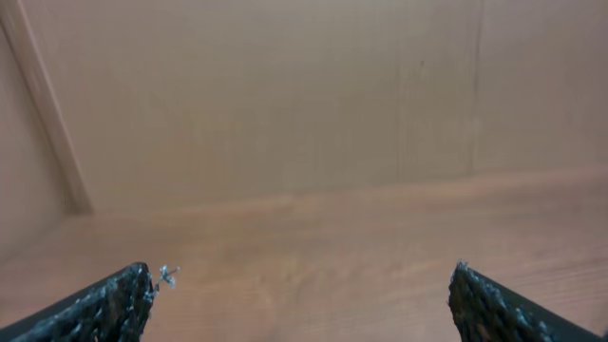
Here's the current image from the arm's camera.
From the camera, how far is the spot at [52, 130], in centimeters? Estimated at 61.9 cm.
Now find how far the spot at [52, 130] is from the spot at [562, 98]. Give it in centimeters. approx 100.4 cm
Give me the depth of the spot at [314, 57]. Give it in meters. 0.566 m.
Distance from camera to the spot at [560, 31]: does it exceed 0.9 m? No.
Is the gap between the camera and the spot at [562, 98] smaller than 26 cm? No.
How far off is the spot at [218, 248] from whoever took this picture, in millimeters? Its depth is about 496 mm.
